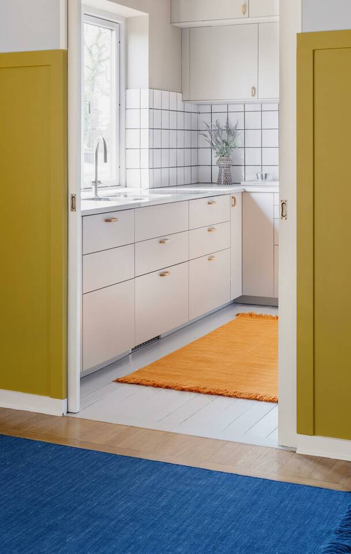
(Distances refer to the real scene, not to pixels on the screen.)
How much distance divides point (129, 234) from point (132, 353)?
0.79 meters

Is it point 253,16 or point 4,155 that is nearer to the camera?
point 4,155

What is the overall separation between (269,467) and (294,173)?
3.70ft

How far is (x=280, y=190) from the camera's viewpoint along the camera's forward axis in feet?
9.64

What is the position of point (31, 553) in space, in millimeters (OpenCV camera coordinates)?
(-419, 804, 2168)

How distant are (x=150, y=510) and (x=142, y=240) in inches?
81.3

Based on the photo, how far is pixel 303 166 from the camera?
2.85 metres

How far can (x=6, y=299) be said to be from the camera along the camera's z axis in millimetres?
3480

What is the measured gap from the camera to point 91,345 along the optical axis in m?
3.80

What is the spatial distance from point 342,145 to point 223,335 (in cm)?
231

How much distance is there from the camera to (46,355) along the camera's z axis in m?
3.41

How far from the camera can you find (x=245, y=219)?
19.0 feet

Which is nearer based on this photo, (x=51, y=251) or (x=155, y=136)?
(x=51, y=251)

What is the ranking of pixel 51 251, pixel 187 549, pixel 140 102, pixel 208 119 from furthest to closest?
pixel 208 119, pixel 140 102, pixel 51 251, pixel 187 549

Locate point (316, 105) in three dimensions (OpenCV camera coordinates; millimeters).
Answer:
(531, -648, 2818)

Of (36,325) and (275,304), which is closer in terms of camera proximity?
(36,325)

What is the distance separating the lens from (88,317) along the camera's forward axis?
3.74 m

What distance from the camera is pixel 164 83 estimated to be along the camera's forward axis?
5582mm

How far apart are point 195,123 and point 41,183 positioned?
320cm

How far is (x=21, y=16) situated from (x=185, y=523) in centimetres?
230

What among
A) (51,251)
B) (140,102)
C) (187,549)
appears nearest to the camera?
(187,549)

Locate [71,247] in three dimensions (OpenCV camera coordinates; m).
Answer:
(-0.46, -0.13, 3.33)

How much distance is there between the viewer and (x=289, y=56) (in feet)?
9.42
